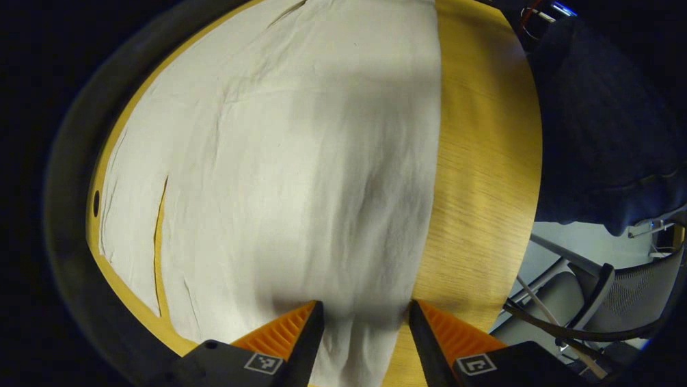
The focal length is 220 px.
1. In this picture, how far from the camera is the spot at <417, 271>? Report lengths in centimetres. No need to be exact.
about 14 cm
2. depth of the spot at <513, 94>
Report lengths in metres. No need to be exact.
about 0.15 m
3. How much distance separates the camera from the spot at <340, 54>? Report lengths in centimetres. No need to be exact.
about 18 cm
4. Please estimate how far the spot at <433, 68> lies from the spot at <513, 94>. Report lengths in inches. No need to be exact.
about 3 in
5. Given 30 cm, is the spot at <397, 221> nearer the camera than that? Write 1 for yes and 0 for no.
1
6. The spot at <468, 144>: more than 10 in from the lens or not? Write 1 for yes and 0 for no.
0
